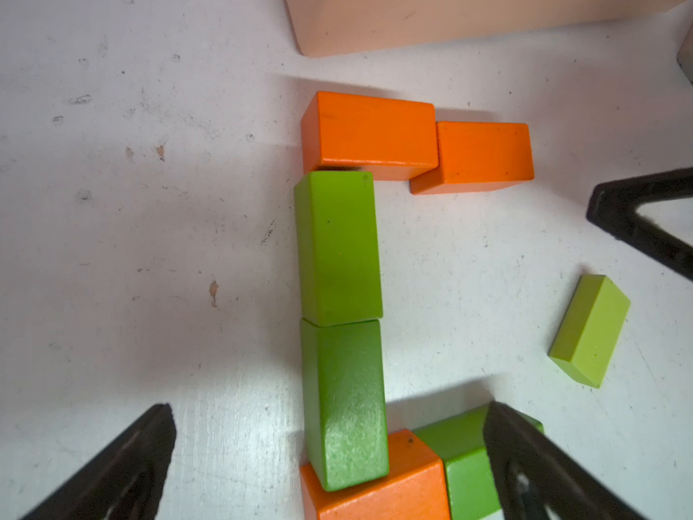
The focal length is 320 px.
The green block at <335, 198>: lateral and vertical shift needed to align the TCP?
right by 0.4 centimetres and up by 4.2 centimetres
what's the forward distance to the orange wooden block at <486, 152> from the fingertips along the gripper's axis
9.7 centimetres
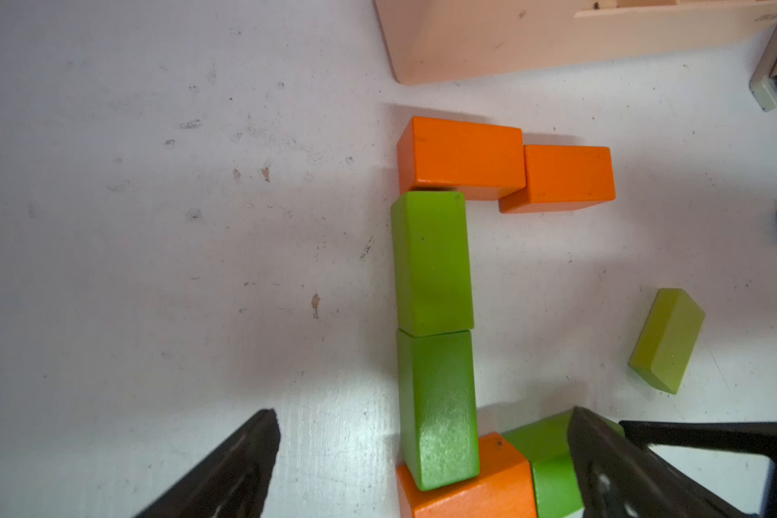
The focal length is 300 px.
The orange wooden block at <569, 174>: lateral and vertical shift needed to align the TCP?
right by 7.9 centimetres and up by 5.3 centimetres
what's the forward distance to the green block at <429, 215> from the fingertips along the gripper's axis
6.4 centimetres
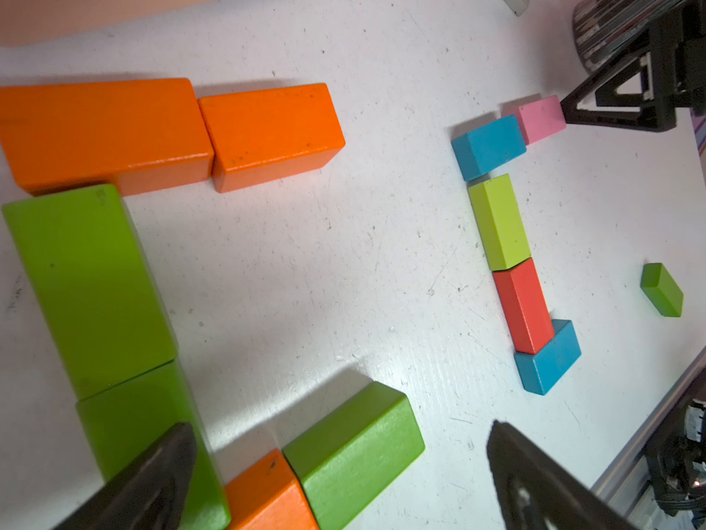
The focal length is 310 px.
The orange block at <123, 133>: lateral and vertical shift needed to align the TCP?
left by 7.3 centimetres and up by 8.0 centimetres
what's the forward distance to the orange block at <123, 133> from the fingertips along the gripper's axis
4.9 centimetres
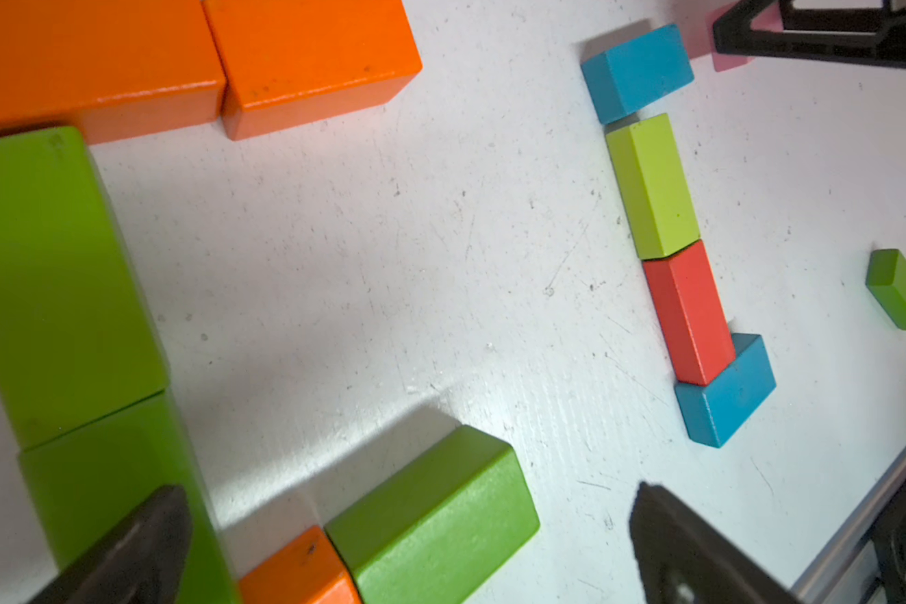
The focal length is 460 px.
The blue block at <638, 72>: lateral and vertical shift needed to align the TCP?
right by 10.7 centimetres and up by 6.2 centimetres
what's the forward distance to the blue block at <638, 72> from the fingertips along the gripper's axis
15.9 centimetres
